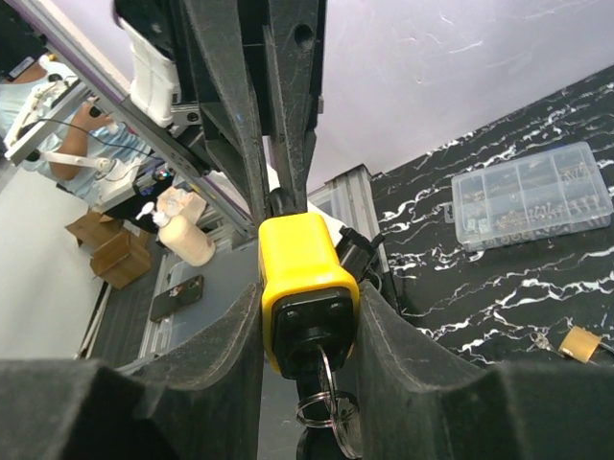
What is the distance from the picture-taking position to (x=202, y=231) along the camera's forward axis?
1.084 m

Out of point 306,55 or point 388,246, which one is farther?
point 388,246

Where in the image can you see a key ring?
(331,405)

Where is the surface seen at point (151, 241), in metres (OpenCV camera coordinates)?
(-1.016, 0.072, 2.736)

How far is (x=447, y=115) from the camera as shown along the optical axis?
809 millimetres

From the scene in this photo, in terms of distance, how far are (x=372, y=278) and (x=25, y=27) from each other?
0.644m

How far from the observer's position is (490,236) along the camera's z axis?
59.9cm

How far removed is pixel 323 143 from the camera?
0.858 m

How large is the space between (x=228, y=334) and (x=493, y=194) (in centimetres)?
62.7

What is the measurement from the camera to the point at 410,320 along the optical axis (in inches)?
24.41

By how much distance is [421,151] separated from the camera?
83.3 centimetres

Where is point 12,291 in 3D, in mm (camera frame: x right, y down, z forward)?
(-1501, 316, 2138)

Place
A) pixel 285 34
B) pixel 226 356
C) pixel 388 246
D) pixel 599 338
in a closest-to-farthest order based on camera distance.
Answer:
pixel 226 356, pixel 285 34, pixel 599 338, pixel 388 246

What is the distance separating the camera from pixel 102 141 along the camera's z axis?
1.463 metres

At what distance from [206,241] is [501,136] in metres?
0.665

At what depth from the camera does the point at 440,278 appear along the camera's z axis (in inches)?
24.99

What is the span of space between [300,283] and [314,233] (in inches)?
0.87

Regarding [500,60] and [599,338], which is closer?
[599,338]
